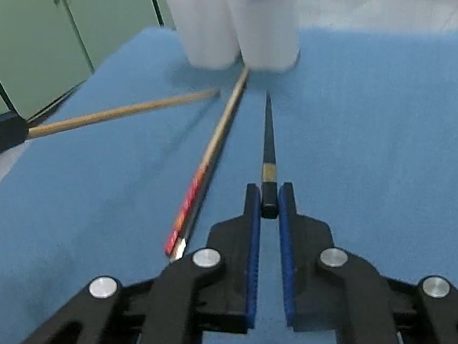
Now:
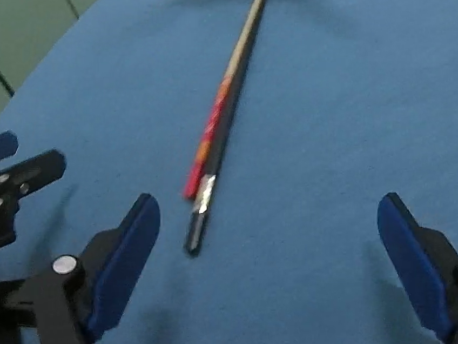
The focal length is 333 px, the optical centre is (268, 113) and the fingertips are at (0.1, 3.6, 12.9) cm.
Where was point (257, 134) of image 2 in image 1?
[221, 212]
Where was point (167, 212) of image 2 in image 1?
[151, 264]
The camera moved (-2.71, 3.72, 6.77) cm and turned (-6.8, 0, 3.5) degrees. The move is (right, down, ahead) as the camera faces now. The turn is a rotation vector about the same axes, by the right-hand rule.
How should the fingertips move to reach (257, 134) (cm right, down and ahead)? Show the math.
Same point in image 1: (221, 212)
Lens distortion: too large to triangulate
Depth by eye ≈ 19.1 cm
Right of the camera = (x - centre x) · depth / focal length = (257 - 268) · 19.1 / 333 = -0.6 cm
Down from the camera = (y - centre y) · depth / focal length = (134 - 113) · 19.1 / 333 = 1.2 cm
Offset = (right, down, depth) - fingertips = (-0.6, 1.2, 19.1) - (0.1, 3.6, 12.9) = (-0.7, -2.4, 6.2) cm
Is that point where the fingertips would close? no
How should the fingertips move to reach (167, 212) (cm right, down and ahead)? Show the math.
Same point in image 1: (151, 264)
Lens distortion: too large to triangulate
Depth by eye ≈ 16.5 cm
Right of the camera ≈ -5.3 cm
Down from the camera ≈ 5.2 cm
Offset = (right, down, depth) - fingertips = (-5.3, 5.2, 16.5) - (0.1, 3.6, 12.9) = (-5.4, 1.6, 3.6) cm
Is that point where the fingertips would close? no
